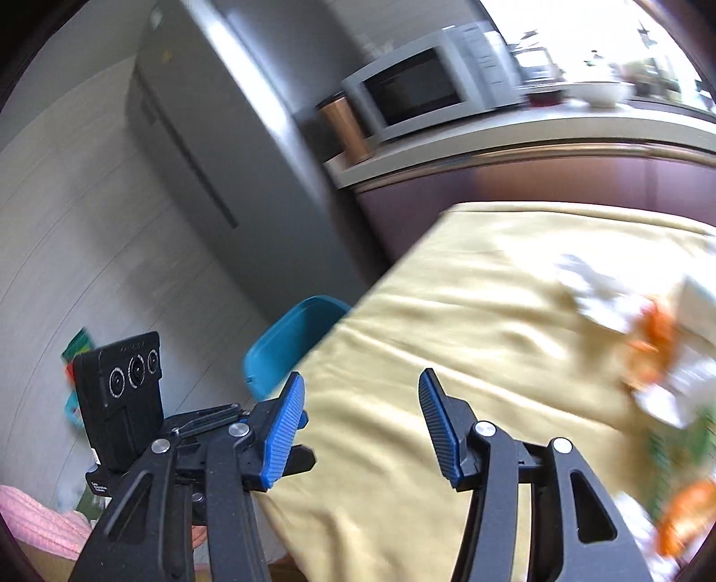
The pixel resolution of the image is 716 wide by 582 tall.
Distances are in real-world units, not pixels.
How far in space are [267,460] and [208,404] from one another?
159.3 cm

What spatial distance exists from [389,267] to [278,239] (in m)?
0.380

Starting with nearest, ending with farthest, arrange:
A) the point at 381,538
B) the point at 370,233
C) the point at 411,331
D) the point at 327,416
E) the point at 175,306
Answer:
the point at 381,538
the point at 327,416
the point at 411,331
the point at 370,233
the point at 175,306

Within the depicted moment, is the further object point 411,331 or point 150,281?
point 150,281

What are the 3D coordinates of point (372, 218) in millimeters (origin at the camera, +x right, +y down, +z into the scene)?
(34, -253, 726)

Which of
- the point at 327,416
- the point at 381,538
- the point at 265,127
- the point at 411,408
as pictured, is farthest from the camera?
the point at 265,127

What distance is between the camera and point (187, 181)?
0.900 meters

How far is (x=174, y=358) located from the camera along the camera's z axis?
1.195 m

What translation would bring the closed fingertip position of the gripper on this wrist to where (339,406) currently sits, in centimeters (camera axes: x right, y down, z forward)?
(-1.8, 4.4, 9.1)

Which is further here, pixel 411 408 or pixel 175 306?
pixel 175 306

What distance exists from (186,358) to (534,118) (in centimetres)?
166.2

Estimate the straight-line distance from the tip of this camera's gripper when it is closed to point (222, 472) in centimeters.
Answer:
8.2

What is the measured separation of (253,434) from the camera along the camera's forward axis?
7.7 centimetres

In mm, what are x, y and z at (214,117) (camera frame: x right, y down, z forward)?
(-421, -558, 567)

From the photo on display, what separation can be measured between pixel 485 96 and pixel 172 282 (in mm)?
1499

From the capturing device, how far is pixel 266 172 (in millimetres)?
656

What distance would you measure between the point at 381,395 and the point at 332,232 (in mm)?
577

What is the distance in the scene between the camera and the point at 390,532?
0.126 m

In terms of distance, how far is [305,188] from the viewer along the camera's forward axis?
2.080 ft

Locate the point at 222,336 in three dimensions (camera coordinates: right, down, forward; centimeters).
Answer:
(-76.9, 14.5, 139.5)

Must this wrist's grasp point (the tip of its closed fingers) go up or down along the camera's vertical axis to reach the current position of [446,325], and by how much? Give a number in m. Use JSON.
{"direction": "up", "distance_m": 0.024}

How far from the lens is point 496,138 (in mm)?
391

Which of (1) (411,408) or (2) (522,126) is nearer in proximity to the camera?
(1) (411,408)

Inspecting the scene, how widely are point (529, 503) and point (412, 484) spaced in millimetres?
75

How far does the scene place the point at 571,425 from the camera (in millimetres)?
117

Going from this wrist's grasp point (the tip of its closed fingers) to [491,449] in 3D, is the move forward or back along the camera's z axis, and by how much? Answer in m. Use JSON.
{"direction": "back", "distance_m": 0.064}

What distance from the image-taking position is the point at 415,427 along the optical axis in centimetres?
17.6
